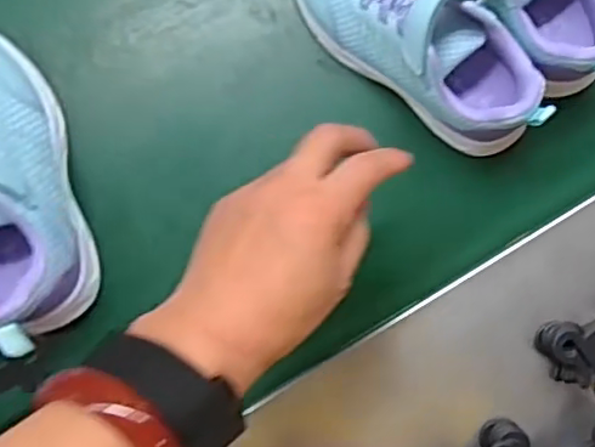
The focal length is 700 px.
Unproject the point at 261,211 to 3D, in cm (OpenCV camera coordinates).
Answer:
(-1.3, -0.6, 31.7)

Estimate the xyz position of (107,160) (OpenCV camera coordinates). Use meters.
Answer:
(-0.114, -0.041, 0.478)

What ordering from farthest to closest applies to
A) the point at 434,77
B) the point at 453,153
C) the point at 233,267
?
the point at 453,153
the point at 434,77
the point at 233,267

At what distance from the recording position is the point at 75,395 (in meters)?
0.288

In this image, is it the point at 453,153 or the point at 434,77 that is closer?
the point at 434,77

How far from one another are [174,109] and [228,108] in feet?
0.112

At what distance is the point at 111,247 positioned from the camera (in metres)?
0.475

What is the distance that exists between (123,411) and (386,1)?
0.267 m

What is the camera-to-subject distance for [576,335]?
40.4cm

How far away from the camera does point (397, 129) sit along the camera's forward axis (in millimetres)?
466

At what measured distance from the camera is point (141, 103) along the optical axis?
0.481m

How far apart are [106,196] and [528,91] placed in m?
0.272

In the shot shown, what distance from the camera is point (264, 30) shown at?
47.5cm

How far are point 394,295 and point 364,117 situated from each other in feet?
0.402

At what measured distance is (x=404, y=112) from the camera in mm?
464

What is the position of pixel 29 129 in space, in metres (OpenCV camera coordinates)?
(-0.147, -0.055, 0.442)

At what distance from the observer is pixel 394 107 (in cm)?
46.5

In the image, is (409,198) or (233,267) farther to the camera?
(409,198)

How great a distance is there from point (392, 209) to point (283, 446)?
174 millimetres

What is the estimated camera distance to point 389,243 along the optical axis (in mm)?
469

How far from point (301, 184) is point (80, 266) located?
0.190 m

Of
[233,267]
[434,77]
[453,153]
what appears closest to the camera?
[233,267]
